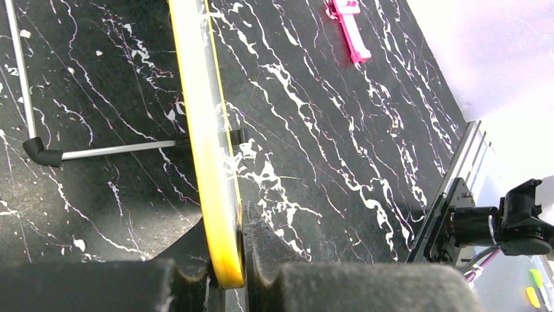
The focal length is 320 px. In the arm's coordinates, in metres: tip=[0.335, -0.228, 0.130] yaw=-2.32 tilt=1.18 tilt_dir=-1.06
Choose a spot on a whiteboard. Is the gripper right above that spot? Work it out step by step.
Whiteboard: at (208, 114)
Spot straight below the gripper: (147, 217)
Gap right in the picture: about -0.052 m, after correcting for the viewing angle (in raw pixels, the point is right of the landing spot)
Gap up in the picture: about 0.015 m
Picture right, in the arm's axes = (cos(yaw), sin(yaw)) = (cos(-2.32), sin(-2.32)) = (-0.681, -0.732)
Picture up, in the arm's axes = (-sin(yaw), cos(yaw)) = (0.732, -0.681)
Move = gap right * picture right + gap up * picture up = -0.052 * (-0.681, -0.732) + 0.015 * (0.732, -0.681) = (0.046, 0.028) m
New position = tip + move = (0.335, -0.228) + (0.046, 0.028) = (0.381, -0.200) m
Length of the move = sqrt(0.046^2 + 0.028^2) = 0.054 m
Lined up (within 0.02 m)? 0.054 >= 0.02, so no
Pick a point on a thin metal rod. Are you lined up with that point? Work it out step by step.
Thin metal rod: at (111, 149)
Spot straight below the gripper: (147, 217)
Gap right in the picture: about -0.031 m
Gap up in the picture: about 0.049 m
Picture right, in the arm's axes = (cos(yaw), sin(yaw)) = (cos(-2.32), sin(-2.32)) = (-0.681, -0.732)
Picture up, in the arm's axes = (-sin(yaw), cos(yaw)) = (0.732, -0.681)
Move = gap right * picture right + gap up * picture up = -0.031 * (-0.681, -0.732) + 0.049 * (0.732, -0.681) = (0.057, -0.011) m
New position = tip + move = (0.335, -0.228) + (0.057, -0.011) = (0.392, -0.239) m
Length of the move = sqrt(0.057^2 + (-0.011)^2) = 0.058 m
Lined up (within 0.02 m)? 0.058 >= 0.02, so no
